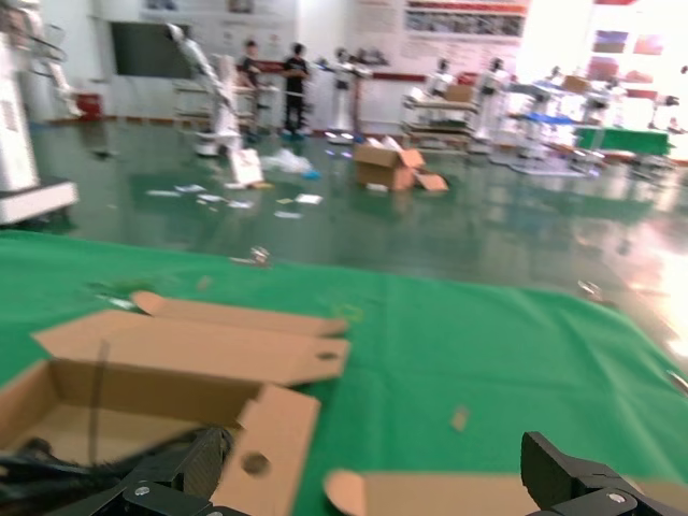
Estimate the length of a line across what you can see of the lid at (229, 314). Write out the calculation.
True size: about 29.8 cm
Edge pixels: (134, 301), (345, 331)
Size in the image = sqrt((345 - 134)^2 + (331 - 301)^2) = 213 px
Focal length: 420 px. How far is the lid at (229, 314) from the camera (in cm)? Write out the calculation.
Depth = focal length * true size / size in the image = 420 * 29.8 / 213 = 58.8 cm
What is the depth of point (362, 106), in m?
6.055
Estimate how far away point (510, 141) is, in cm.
555.9
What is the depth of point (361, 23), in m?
5.814
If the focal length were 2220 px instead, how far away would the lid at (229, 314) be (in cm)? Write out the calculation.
Depth = focal length * true size / size in the image = 2220 * 29.8 / 213 = 310.6 cm
